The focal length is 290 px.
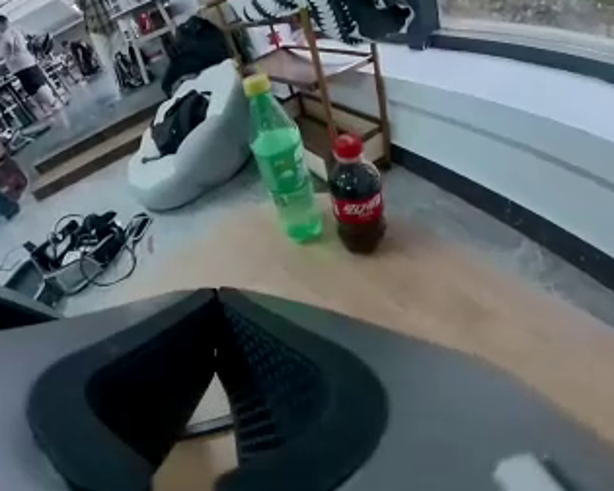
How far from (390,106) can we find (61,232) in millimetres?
1527

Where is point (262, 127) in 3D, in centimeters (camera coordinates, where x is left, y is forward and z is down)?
(4.6, 30.7, -13.0)

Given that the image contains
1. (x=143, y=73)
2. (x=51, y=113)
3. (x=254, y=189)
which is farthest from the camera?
(x=51, y=113)

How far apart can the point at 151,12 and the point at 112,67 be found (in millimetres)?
875

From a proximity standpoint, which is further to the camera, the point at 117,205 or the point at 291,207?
the point at 117,205

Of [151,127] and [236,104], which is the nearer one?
[236,104]

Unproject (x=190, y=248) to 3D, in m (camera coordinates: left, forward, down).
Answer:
(0.196, 0.485, 0.012)

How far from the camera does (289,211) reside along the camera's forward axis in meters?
0.397

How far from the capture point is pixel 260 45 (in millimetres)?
1518

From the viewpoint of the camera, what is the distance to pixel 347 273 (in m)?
0.403

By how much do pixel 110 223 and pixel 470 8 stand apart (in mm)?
1795

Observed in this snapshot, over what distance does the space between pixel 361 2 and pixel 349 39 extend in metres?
0.125

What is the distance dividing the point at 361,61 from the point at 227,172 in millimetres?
784

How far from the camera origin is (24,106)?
2.653 m

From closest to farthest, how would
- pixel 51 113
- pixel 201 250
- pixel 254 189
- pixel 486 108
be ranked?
1. pixel 201 250
2. pixel 486 108
3. pixel 254 189
4. pixel 51 113

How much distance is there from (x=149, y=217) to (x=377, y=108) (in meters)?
1.158

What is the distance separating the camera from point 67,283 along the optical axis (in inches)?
38.76

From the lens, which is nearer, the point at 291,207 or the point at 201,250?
the point at 291,207

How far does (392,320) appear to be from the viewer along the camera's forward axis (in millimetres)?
352

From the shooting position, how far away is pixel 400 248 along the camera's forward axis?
410 millimetres

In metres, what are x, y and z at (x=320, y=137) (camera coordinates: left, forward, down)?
(-0.083, 1.403, -0.521)

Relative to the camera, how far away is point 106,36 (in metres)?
2.142

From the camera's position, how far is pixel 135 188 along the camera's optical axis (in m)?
1.289
